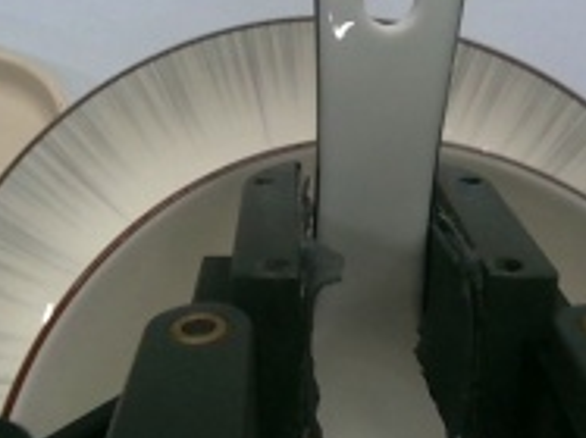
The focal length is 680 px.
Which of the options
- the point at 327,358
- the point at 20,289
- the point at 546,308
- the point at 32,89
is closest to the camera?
the point at 546,308

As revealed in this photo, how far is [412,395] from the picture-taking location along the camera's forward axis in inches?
3.76

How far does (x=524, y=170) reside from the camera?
10.5cm

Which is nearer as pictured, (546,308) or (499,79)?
(546,308)

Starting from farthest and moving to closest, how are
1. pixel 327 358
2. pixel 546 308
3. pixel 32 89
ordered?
pixel 32 89 > pixel 327 358 > pixel 546 308

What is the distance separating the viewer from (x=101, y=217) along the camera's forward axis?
18.3 cm

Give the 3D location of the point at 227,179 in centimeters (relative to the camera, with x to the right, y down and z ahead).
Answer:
(-0.9, -0.6, 9.9)

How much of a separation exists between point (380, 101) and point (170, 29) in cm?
15.7

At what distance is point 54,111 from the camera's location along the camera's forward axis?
0.667 ft

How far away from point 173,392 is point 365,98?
4.2 centimetres

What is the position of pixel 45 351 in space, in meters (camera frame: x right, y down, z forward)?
(-0.038, 0.021, 0.108)

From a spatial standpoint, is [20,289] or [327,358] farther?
[20,289]

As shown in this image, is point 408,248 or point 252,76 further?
point 252,76

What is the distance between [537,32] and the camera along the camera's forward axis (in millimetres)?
217

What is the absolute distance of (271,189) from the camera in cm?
9.5

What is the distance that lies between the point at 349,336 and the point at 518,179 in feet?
0.12

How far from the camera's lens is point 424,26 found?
0.08 m

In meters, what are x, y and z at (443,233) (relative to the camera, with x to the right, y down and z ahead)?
(0.019, 0.002, 0.087)

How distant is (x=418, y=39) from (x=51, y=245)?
126mm

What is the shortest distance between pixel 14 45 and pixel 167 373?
193mm

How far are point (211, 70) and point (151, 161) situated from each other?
0.03 m

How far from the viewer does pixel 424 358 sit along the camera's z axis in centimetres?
9.1

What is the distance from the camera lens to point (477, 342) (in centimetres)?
7.5
